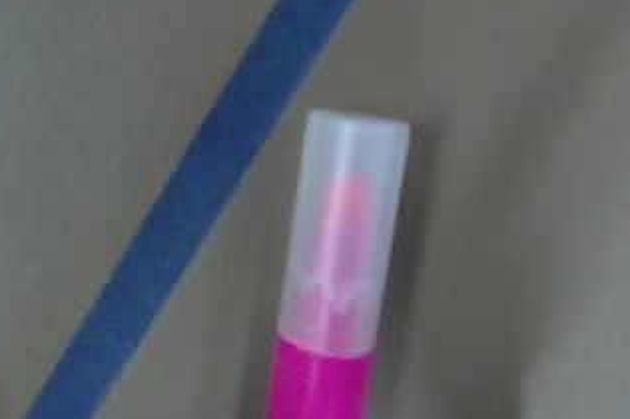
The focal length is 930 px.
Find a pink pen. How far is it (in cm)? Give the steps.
Pixel: (353, 156)
Edges: (272, 379), (365, 393)
Apparent size = sqrt((365 - 272)^2 + (393 - 379)^2) = 94 px
True size ≈ 1.5 cm
Depth = focal length * true size / apparent size = 930 * 1.5 / 94 = 14.8 cm
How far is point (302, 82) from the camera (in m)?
0.15
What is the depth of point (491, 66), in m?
0.14
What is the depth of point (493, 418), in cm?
15.2
